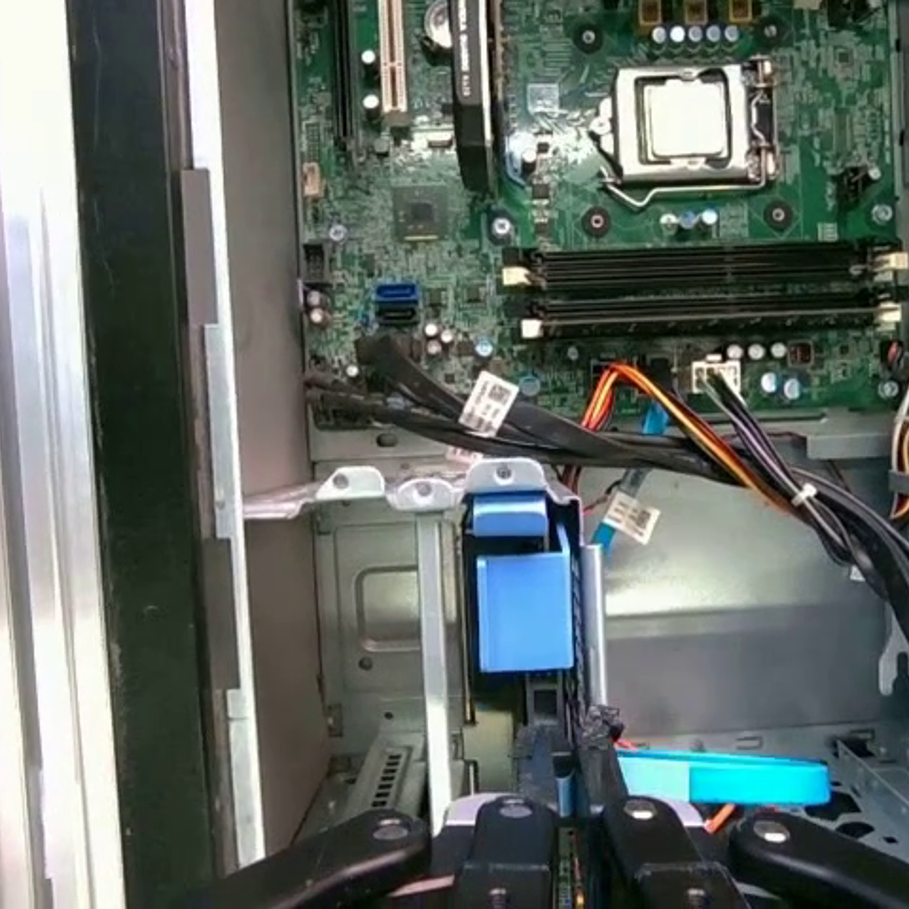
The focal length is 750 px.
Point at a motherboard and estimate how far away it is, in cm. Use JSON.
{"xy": [557, 190], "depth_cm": 30.3}
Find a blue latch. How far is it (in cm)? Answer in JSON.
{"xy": [658, 775], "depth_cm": 16.1}
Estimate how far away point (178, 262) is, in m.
0.15
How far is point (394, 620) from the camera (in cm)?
32.0
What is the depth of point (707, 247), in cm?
30.0
